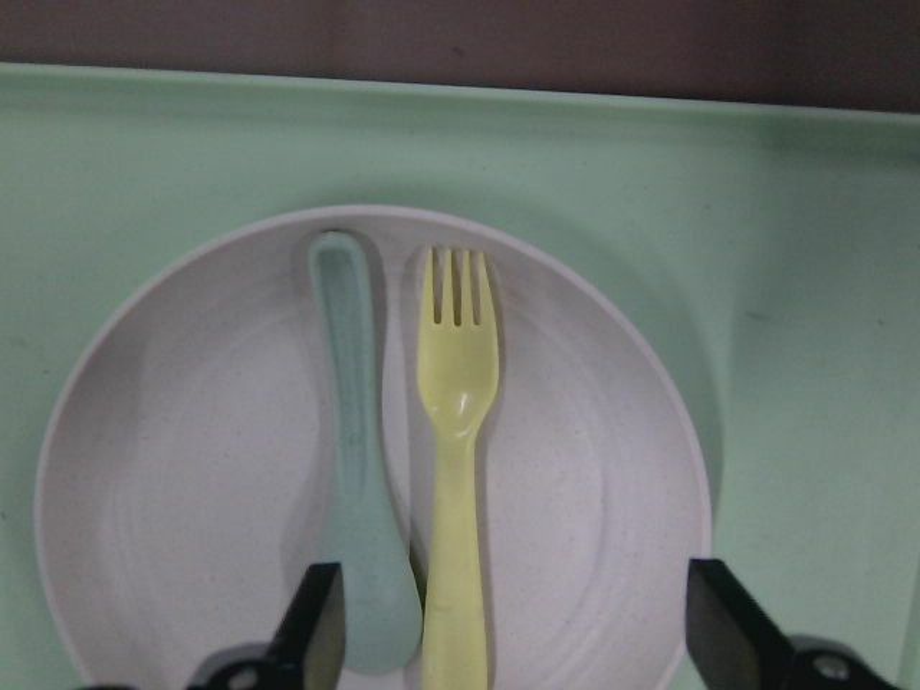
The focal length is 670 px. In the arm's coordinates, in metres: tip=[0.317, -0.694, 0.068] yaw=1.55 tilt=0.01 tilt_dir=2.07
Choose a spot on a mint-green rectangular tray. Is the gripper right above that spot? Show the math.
Mint-green rectangular tray: pixel (749, 230)
Going straight down, the gripper lands at: (496, 498)
Gap right in the image ≈ 0.081 m
Gap up in the image ≈ 0.087 m
Image right, in the arm's axes = (cos(yaw), sin(yaw)) = (cos(1.55), sin(1.55)) = (0.021, 1.000)
Image up, in the arm's axes = (-sin(yaw), cos(yaw)) = (-1.000, 0.021)
Move = gap right × image right + gap up × image up = 0.081 × (0.021, 1.000) + 0.087 × (-1.000, 0.021) = (-0.085, 0.083) m
New position = tip + move = (0.317, -0.694) + (-0.085, 0.083) = (0.232, -0.611) m
Length of the move = √((-0.085)² + 0.083²) = 0.119 m
Lined up (within 0.02 m)? 0.119 ≥ 0.02, so no
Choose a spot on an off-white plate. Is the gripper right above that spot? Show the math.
Off-white plate: pixel (187, 453)
Going straight down, the gripper lands at: (496, 498)
Gap right in the image ≈ -0.099 m
Gap up in the image ≈ 0.019 m
Image right, in the arm's axes = (cos(yaw), sin(yaw)) = (cos(1.55), sin(1.55)) = (0.021, 1.000)
Image up, in the arm's axes = (-sin(yaw), cos(yaw)) = (-1.000, 0.021)
Move = gap right × image right + gap up × image up = -0.099 × (0.021, 1.000) + 0.019 × (-1.000, 0.021) = (-0.021, -0.099) m
New position = tip + move = (0.317, -0.694) + (-0.021, -0.099) = (0.296, -0.793) m
Length of the move = √((-0.021)² + (-0.099)²) = 0.101 m
Lined up (within 0.02 m)? 0.101 ≥ 0.02, so no
